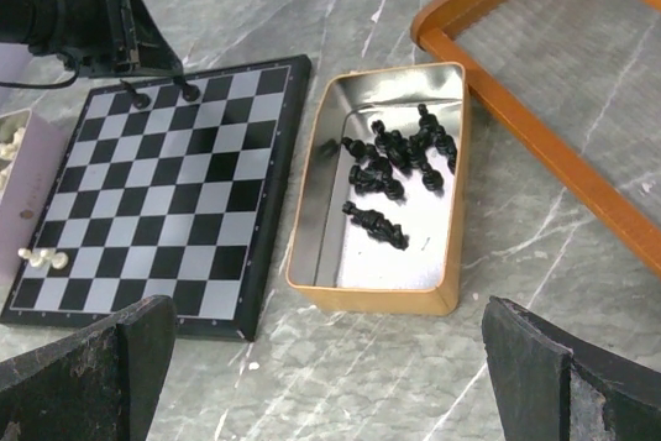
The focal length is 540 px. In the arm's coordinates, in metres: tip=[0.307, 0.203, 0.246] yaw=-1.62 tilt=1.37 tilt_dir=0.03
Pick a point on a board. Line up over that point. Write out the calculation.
Board: pixel (166, 200)
Spot straight below the gripper: (462, 433)
Offset right in the picture ~ -0.254 m
Offset up in the picture ~ 0.217 m
Picture right, in the arm's axes = (cos(yaw), sin(yaw)) = (cos(-1.62), sin(-1.62)) = (-0.049, -0.999)
Picture up, in the arm's axes = (-sin(yaw), cos(yaw)) = (0.999, -0.049)
Move = offset right * picture right + offset up * picture up = -0.254 * (-0.049, -0.999) + 0.217 * (0.999, -0.049) = (0.229, 0.243) m
New position = tip + move = (0.307, 0.203) + (0.229, 0.243) = (0.536, 0.446) m
Distance to move = sqrt(0.229**2 + 0.243**2) = 0.334 m
Already lined up (within 0.02 m)? 0.334 >= 0.02, so no
